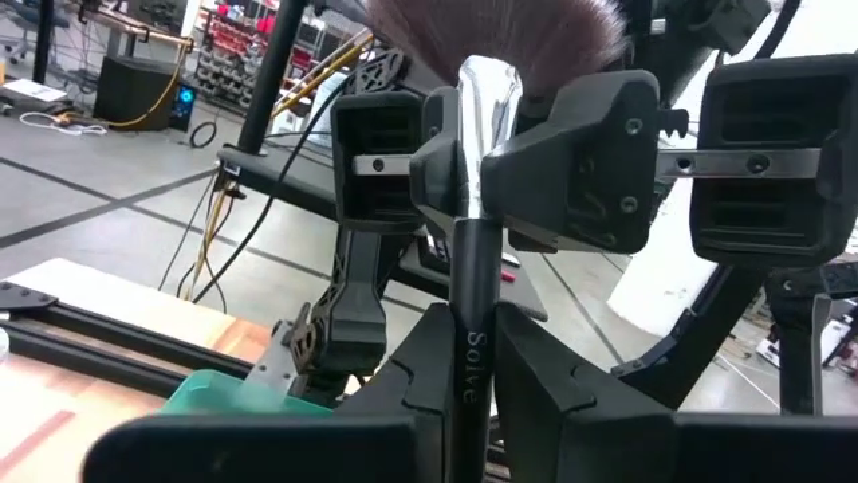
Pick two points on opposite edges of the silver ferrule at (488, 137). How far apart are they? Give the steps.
True span ~ 1.3 cm
Edge pixels: (459, 137), (510, 137)
Span in the image = 510 - 459 = 51 px
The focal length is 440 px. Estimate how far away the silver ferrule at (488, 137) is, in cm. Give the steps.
Distance = focal length * true span / span in the image = 440 * 1.3 / 51 = 11.2 cm
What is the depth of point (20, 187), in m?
2.400
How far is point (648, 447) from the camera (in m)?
0.040
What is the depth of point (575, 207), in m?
0.134
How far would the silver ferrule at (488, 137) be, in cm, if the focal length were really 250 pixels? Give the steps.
Distance = focal length * true span / span in the image = 250 * 1.3 / 51 = 6.4 cm
